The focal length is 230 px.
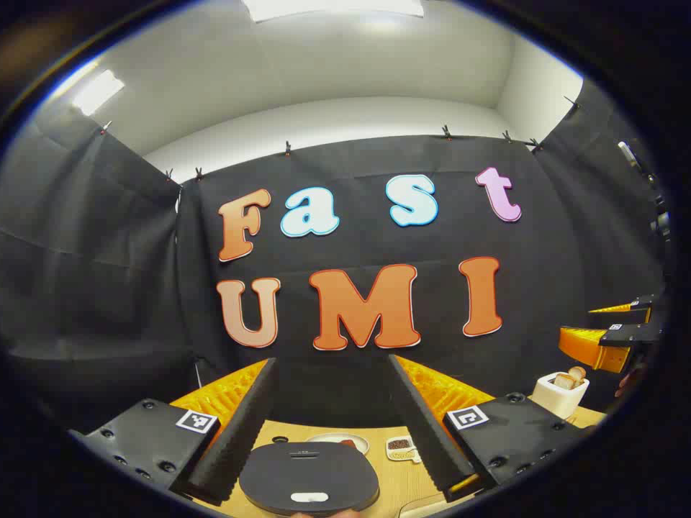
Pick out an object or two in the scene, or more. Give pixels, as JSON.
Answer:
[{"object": "small plate", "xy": [336, 437]}]

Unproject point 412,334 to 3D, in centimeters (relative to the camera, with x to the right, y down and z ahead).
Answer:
(21.6, 26.9, 67.5)

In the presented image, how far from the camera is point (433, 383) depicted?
0.328 ft

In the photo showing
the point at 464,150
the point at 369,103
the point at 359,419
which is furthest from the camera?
the point at 369,103

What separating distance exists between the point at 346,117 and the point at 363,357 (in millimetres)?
1437

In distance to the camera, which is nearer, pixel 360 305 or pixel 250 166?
pixel 360 305

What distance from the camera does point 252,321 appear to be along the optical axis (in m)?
0.807

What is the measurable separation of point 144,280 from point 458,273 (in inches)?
46.64

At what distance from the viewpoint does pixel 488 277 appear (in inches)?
25.95

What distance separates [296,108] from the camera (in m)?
1.357

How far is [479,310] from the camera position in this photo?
64.6cm

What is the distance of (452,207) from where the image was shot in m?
0.743

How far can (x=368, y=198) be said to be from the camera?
82.3 centimetres

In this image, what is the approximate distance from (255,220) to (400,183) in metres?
0.606

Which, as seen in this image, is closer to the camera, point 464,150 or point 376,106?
point 464,150

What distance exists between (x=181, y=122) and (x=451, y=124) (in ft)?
6.862

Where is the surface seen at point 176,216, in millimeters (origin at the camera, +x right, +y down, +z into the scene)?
(-885, -261, 959)

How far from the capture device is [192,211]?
0.965m
